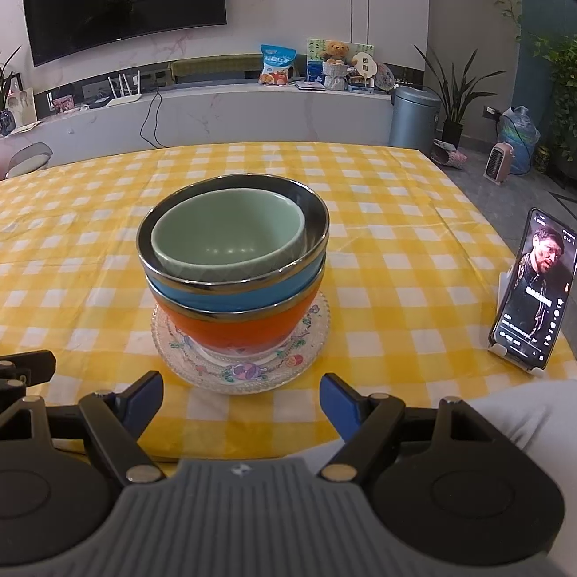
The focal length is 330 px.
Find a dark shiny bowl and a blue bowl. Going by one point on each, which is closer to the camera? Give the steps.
Dark shiny bowl: pixel (315, 211), depth ≈ 20.5 cm
Blue bowl: pixel (281, 291), depth ≈ 18.3 cm
Depths: 18.3 < 20.5
Closer: blue bowl
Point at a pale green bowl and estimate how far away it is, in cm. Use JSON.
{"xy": [231, 233], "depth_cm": 23.9}
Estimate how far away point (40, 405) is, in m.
0.07
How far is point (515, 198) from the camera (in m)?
1.30
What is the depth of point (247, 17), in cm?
133.3
